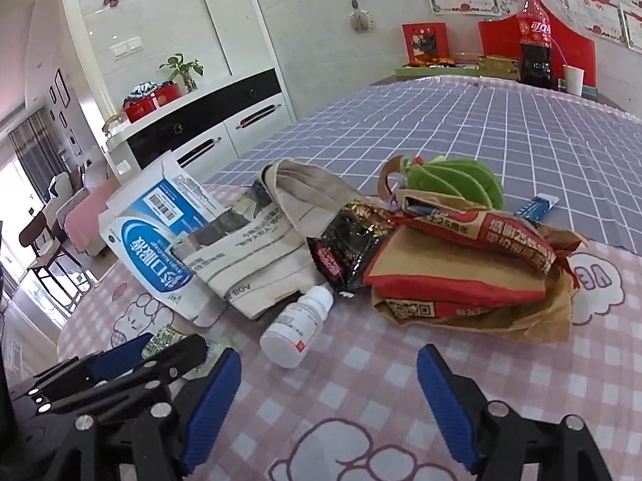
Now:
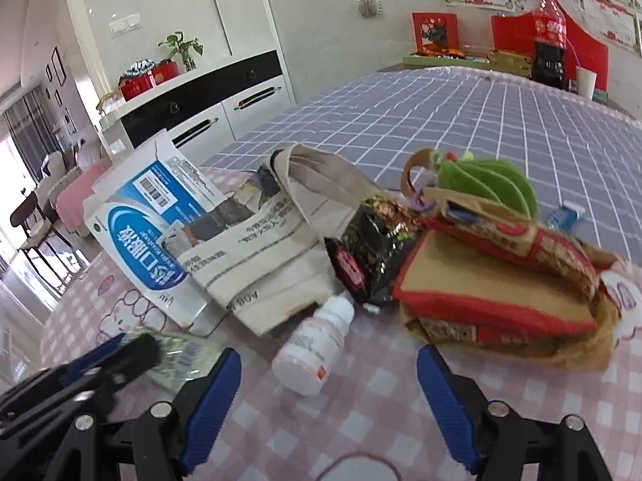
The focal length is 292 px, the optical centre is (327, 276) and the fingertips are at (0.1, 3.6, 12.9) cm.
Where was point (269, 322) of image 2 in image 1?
[259, 307]
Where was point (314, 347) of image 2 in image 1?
[294, 324]
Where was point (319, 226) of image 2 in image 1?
[305, 229]
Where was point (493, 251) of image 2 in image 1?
[448, 237]
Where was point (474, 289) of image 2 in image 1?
[430, 270]
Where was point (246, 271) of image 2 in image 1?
[241, 268]
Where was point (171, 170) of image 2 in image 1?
[177, 187]
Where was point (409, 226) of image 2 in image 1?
[384, 224]
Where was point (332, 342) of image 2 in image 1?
[310, 321]
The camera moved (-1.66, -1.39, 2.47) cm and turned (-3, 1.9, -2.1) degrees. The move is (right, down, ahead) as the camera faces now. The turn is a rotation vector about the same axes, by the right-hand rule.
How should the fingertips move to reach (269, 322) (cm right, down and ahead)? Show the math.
Match in image 1: (259, 307)
Lens distortion: small
With the camera's turn undone = (259, 307) rotated by (3, -1.9, 2.1) degrees = (248, 289)
Parallax in y = 289 - 322 = -33 px
Pixels from centre = 289 - 276 = 13 px
Depth = (focal length × move down - pixels from centre × move ahead) / parallax = (292 × (-1.39) - 13 × 2.47) / (-33) = (-405.88 - 32.11) / (-33) = -437.99 / (-33) = 13.3 cm
Right of the camera = (x - centre x) × depth / focal length = (269 - 327) × 13.3 / 292 = -2.6 cm
Down from the camera = (y - centre y) × depth / focal length = (322 - 276) × 13.3 / 292 = 2.1 cm
From the fingertips = (right, down, depth) - fingertips = (-2.6, 2.1, 13.3) - (0.1, 3.6, 12.9) = (-2.7, -1.5, 0.4) cm
Is that point where the fingertips would close? maybe
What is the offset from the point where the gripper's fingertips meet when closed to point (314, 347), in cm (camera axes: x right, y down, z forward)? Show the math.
Match in image 1: (294, 324)
Lens distortion: small
With the camera's turn undone = (294, 324) rotated by (3, -1.9, 2.1) degrees = (283, 307)
Parallax in y = 307 - 347 = -40 px
Pixels from centre = 307 - 276 = 31 px
Depth = (focal length × move down - pixels from centre × move ahead) / parallax = (292 × (-1.39) - 31 × 2.47) / (-40) = (-405.88 - 76.57) / (-40) = -482.45 / (-40) = 12.1 cm
Right of the camera = (x - centre x) × depth / focal length = (314 - 327) × 12.1 / 292 = -0.5 cm
Down from the camera = (y - centre y) × depth / focal length = (347 - 276) × 12.1 / 292 = 2.9 cm
From the fingertips = (right, down, depth) - fingertips = (-0.5, 2.9, 12.1) - (0.1, 3.6, 12.9) = (-0.6, -0.7, -0.8) cm
Is that point where the fingertips would close? yes
